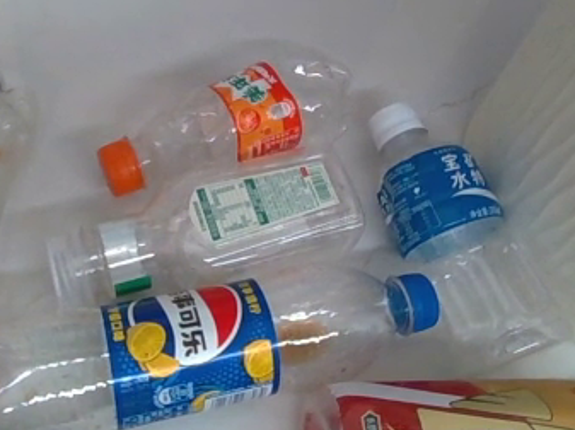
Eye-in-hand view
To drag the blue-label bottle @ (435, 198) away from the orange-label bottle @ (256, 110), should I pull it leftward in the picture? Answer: No
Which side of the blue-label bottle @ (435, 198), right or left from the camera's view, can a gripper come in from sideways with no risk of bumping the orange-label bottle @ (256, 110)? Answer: Right
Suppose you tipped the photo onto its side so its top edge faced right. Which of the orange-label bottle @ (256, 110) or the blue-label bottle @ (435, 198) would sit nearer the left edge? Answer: The blue-label bottle
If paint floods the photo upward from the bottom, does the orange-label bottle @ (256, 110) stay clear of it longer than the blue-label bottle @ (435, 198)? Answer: Yes
